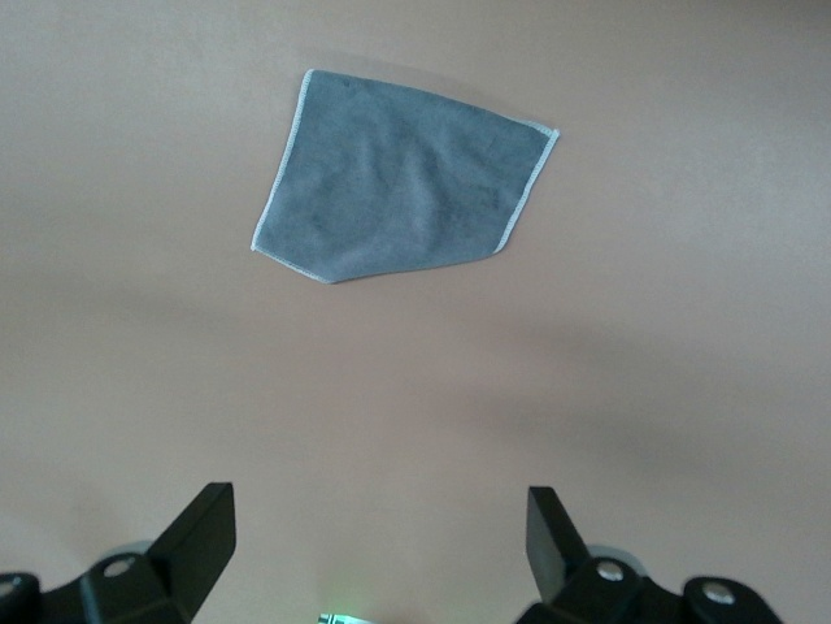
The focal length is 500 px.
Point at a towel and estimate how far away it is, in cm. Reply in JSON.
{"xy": [399, 178], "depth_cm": 50.8}
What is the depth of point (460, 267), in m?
0.53
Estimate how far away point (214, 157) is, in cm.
50.8
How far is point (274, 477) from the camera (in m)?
0.59
